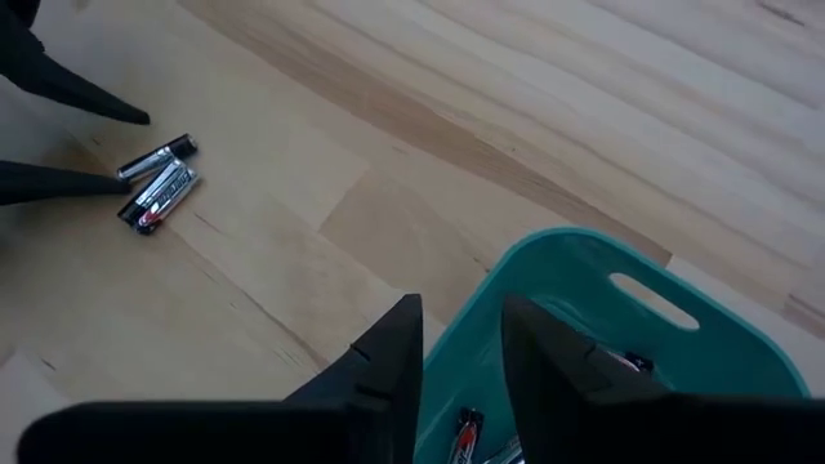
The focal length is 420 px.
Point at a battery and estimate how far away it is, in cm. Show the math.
Pixel: (152, 201)
Edges: (131, 225), (189, 168)
Span in pixels = √((189 − 131)² + (225 − 168)²) = 81 px
Physical span ≈ 4.2 cm
Depth = focal length × physical span / span in pixels = 420 × 4.2 / 81 = 21.8 cm
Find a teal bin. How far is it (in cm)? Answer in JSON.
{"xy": [717, 358], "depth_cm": 14.7}
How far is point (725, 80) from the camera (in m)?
0.225
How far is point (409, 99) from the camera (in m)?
0.241
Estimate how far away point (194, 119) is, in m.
0.252
